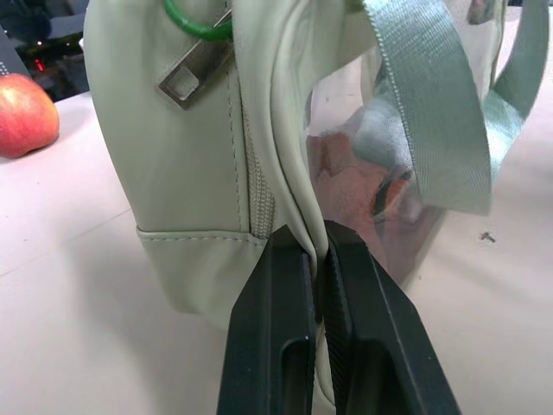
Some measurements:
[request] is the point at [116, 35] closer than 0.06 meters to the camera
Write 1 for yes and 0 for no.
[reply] 0
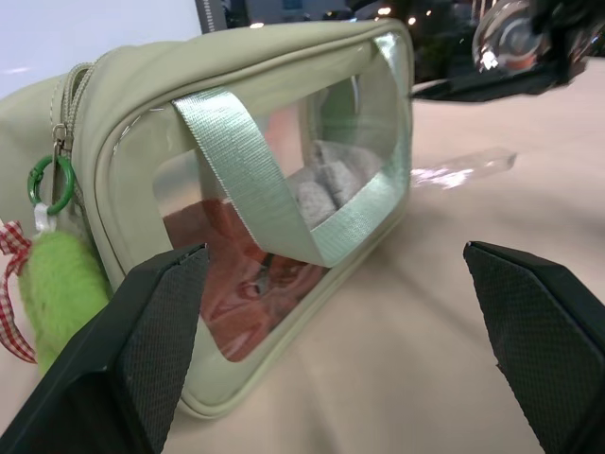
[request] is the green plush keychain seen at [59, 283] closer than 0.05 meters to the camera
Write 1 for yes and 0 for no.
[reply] 0
